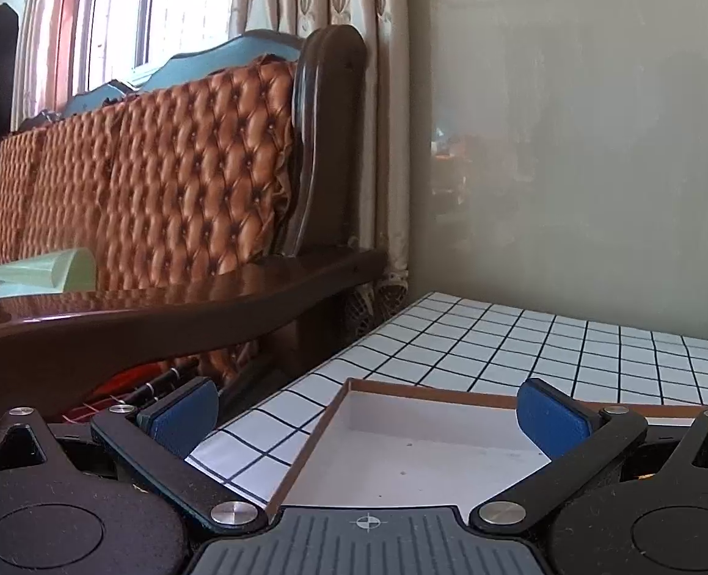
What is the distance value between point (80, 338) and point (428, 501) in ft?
0.839

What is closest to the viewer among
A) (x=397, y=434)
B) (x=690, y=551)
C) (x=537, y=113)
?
(x=690, y=551)

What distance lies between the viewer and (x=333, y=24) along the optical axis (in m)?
0.580

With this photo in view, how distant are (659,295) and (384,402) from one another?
0.461 metres

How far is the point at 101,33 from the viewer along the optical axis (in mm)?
1439

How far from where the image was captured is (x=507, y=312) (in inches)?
23.93

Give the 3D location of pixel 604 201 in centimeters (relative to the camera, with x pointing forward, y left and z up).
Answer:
(55.8, -34.6, 11.8)

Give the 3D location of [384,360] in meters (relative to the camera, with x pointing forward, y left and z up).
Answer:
(0.466, -0.031, -0.075)

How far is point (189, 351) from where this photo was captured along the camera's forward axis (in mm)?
376

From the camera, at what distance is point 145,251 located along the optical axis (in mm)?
710

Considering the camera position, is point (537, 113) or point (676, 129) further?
point (537, 113)

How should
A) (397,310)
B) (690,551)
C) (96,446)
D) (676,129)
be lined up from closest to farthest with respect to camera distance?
(690,551) < (96,446) < (676,129) < (397,310)

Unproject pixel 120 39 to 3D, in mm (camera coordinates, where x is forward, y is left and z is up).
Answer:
(1373, 889, 918)

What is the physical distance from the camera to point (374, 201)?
2.265 ft

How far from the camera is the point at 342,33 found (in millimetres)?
578

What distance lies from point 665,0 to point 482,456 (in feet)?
2.077

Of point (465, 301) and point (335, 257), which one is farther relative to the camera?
point (465, 301)

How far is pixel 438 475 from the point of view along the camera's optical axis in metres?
0.288

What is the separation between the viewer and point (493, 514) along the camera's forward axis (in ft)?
0.201

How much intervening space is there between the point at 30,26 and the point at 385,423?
193.7 centimetres

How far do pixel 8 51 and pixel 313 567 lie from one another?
225.2 cm

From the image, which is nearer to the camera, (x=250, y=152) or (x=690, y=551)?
(x=690, y=551)

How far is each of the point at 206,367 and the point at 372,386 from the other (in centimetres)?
36.9
